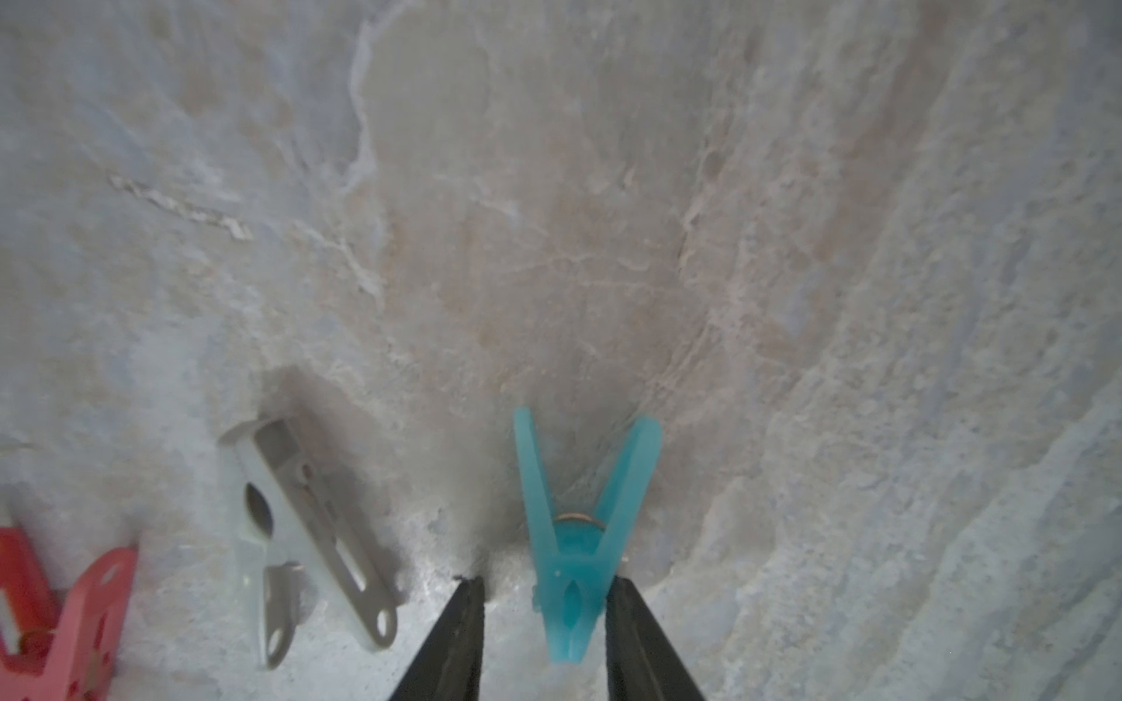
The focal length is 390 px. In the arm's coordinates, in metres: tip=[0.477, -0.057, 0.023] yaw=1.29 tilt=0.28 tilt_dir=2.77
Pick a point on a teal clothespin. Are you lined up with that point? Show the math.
Teal clothespin: at (577, 533)
Where the gripper would land: (546, 596)
Error right in the picture ~ 0.006 m
Error up in the picture ~ 0.017 m
Picture right, in the arm's axes = (cos(yaw), sin(yaw)) = (cos(1.29), sin(1.29)) = (0.277, 0.961)
Picture up, in the arm's axes = (-sin(yaw), cos(yaw)) = (-0.961, 0.277)
Move = error right * picture right + error up * picture up = 0.006 * (0.277, 0.961) + 0.017 * (-0.961, 0.277) = (-0.015, 0.010) m
New position = tip + move = (0.477, -0.057) + (-0.015, 0.010) = (0.462, -0.047) m
Distance to move = sqrt((-0.015)**2 + 0.010**2) = 0.018 m
Lined up (within 0.02 m)? 0.018 < 0.02, so yes
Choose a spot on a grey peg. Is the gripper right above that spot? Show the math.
Grey peg: at (303, 533)
Where the gripper would land: (546, 596)
Error right in the picture ~ -0.052 m
Error up in the picture ~ 0.020 m
Picture right, in the arm's axes = (cos(yaw), sin(yaw)) = (cos(1.29), sin(1.29)) = (0.277, 0.961)
Picture up, in the arm's axes = (-sin(yaw), cos(yaw)) = (-0.961, 0.277)
Move = error right * picture right + error up * picture up = -0.052 * (0.277, 0.961) + 0.020 * (-0.961, 0.277) = (-0.034, -0.044) m
New position = tip + move = (0.477, -0.057) + (-0.034, -0.044) = (0.443, -0.101) m
Distance to move = sqrt((-0.034)**2 + (-0.044)**2) = 0.056 m
Lined up (within 0.02 m)? 0.056 >= 0.02, so no
